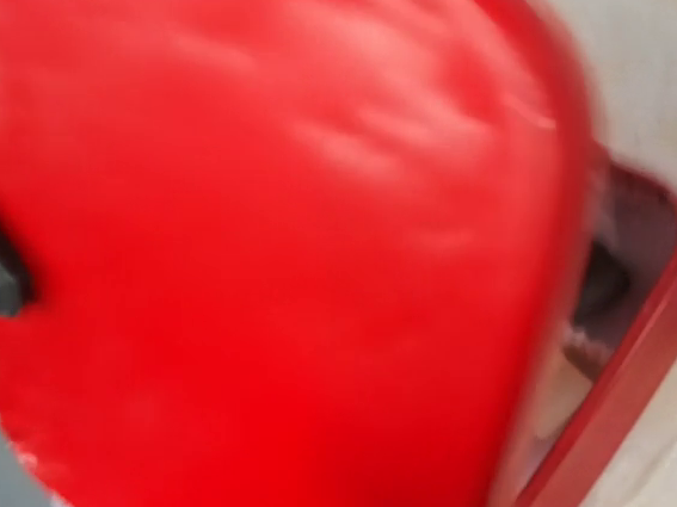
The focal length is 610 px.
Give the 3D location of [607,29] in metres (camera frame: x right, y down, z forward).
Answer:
(0.122, -0.102, 0.254)

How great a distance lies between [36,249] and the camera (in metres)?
0.159

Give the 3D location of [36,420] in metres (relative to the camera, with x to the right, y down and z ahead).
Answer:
(-0.107, 0.059, 0.200)

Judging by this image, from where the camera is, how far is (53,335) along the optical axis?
0.568ft

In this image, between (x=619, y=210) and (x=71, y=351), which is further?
(x=619, y=210)

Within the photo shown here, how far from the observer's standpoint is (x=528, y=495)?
17.9 centimetres

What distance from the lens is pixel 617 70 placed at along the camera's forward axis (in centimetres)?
24.6

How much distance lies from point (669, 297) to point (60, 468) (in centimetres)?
21.1

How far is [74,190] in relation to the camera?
14.4 cm

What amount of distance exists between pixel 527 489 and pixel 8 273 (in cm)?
17.0

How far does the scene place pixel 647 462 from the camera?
0.198 meters

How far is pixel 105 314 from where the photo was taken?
6.10 inches

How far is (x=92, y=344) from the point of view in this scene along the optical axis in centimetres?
16.4

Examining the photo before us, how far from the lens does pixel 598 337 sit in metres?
0.204

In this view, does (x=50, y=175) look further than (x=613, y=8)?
No

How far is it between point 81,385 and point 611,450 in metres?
0.180

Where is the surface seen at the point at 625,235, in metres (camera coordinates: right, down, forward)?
(0.104, -0.006, 0.208)

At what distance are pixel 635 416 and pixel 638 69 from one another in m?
0.145

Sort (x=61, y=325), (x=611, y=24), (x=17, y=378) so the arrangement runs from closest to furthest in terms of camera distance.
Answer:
(x=61, y=325) → (x=17, y=378) → (x=611, y=24)

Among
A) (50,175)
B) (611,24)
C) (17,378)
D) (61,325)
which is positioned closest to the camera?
(50,175)

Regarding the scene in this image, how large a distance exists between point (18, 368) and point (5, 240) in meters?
0.054

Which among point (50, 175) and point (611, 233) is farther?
point (611, 233)

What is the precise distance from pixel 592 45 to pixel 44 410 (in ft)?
0.887
